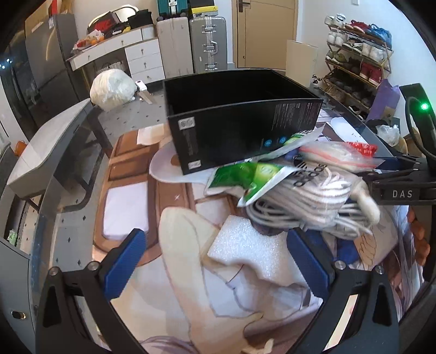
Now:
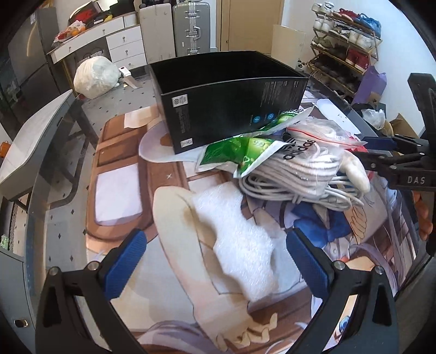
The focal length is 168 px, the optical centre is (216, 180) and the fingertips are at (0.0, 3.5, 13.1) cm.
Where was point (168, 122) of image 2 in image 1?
[175, 143]
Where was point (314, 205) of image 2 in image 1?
[322, 233]
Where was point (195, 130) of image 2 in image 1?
[203, 153]
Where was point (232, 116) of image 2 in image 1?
[242, 139]
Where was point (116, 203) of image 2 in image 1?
[124, 219]
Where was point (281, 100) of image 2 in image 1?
[293, 123]
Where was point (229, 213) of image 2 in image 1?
[234, 237]
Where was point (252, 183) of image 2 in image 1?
[259, 209]
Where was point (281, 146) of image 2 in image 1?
[291, 172]
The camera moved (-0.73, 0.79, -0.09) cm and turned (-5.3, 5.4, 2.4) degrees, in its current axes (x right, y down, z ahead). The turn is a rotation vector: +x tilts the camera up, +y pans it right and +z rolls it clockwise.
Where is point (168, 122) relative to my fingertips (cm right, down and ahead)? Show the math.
Match in image 1: (175, 143)
Lens distortion: too large to triangulate
Depth by eye: about 14.0 cm
Right of the camera: about -4.3 cm
Down from the camera: about -5.3 cm
From the fingertips = (right, down, depth) - fingertips = (-4.3, -5.3, 14.0) - (0.0, 3.5, 13.1) = (-4.3, -8.8, 0.9) cm
If I closed now, would that point be between the fingertips? no
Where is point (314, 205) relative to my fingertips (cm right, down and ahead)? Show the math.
Match in image 1: (322, 233)
Lens distortion: too large to triangulate
Depth by eye: about 14.4 cm
Right of the camera: about 9.6 cm
Down from the camera: about 2.4 cm
From the fingertips = (right, down, depth) - fingertips = (9.6, 2.4, 14.4) - (0.0, 3.5, 13.1) = (9.6, -1.1, 1.3) cm
If I closed now, would that point be between the fingertips? no
